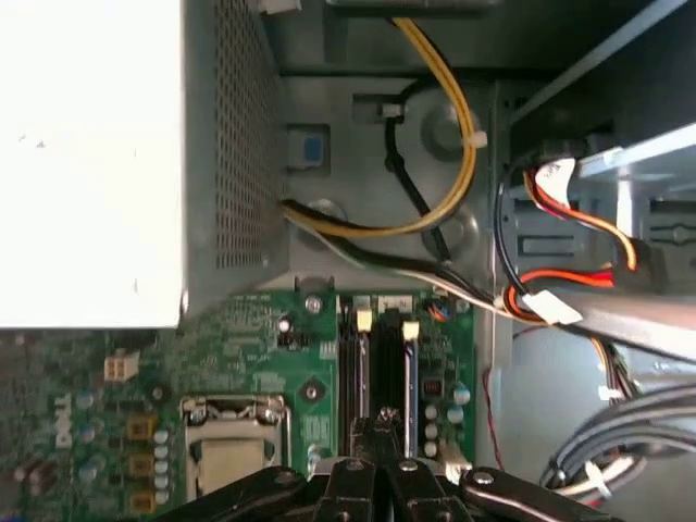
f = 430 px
**Distance of the point at <683, 353> from the lens? Roughly is fine.**
Maybe 10 centimeters.

**Say the depth of the point at <25, 124>. Roughly is fine.**
7 centimeters from the camera.

**Depth estimate for the point at <303, 214>, please. Roughly is fine.**
Roughly 19 centimeters.

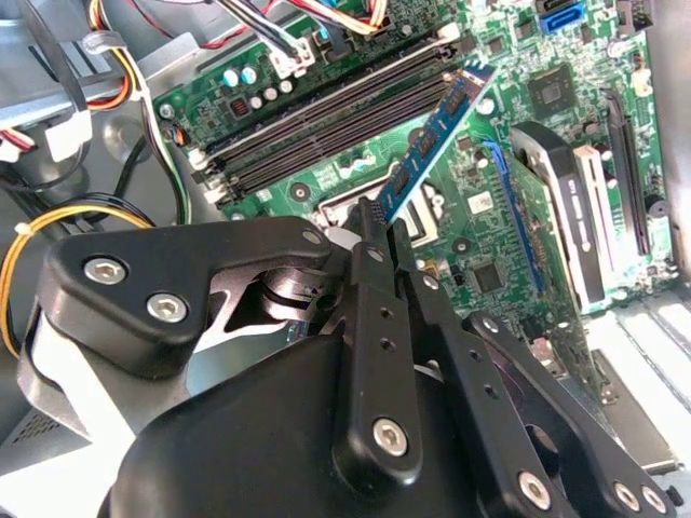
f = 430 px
**Distance of the point at <595, 86> from the lens? Roughly is fine.**
Maybe 22 centimeters.

**Say the depth of the point at <82, 406>. Roughly is fine.**
7 centimeters from the camera.

**Depth estimate for the point at <441, 160>, please. Roughly is fine.**
Roughly 24 centimeters.

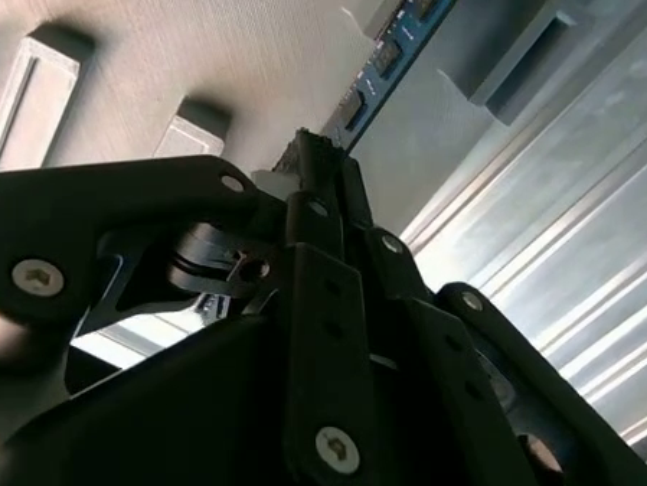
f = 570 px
**Distance of the point at <219, 271> from the lens? Roughly is fine.**
Maybe 11 centimeters.

**Say the depth of the point at <489, 186>. Roughly is fine.**
21 centimeters from the camera.

**Depth estimate for the point at <630, 48>, please. Roughly is fine.**
Roughly 18 centimeters.

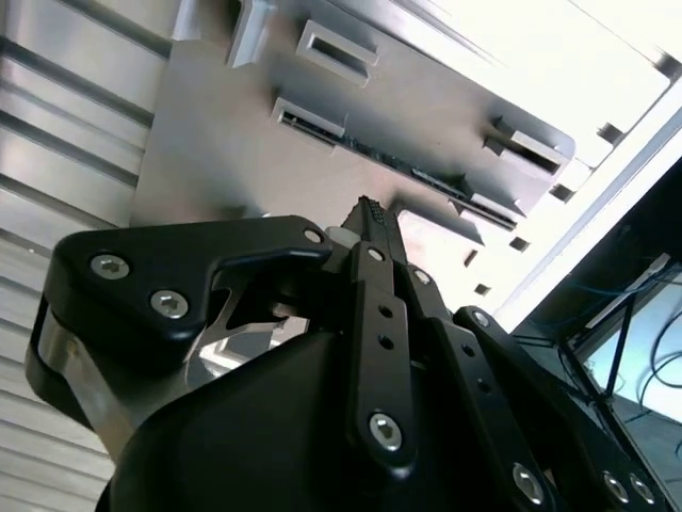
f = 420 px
**Distance of the point at <57, 478> from the lens? Roughly is fine.**
Maybe 40 centimeters.

**Say the depth of the point at <192, 458>. Roughly is fine.**
6 centimeters from the camera.

**Depth estimate for the point at <160, 403>, please. Roughly is fine.**
Roughly 7 centimeters.

